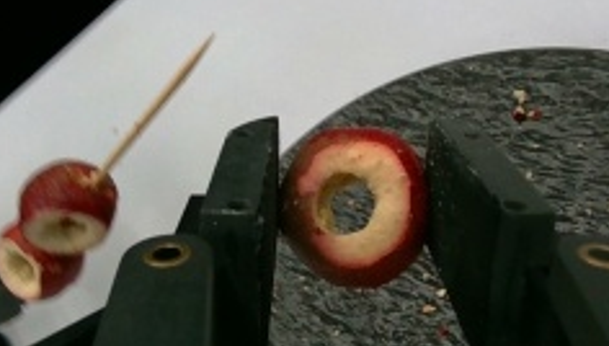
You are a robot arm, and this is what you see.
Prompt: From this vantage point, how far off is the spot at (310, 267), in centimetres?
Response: 10.8 cm or so.

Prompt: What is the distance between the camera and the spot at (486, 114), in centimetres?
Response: Approximately 20.9 cm.

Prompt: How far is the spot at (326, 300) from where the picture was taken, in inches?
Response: Roughly 7.9 in from the viewpoint.

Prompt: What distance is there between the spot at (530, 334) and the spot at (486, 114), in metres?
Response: Around 0.143 m, point to point.

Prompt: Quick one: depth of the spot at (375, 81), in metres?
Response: Approximately 0.272 m.

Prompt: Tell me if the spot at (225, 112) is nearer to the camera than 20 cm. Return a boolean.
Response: False

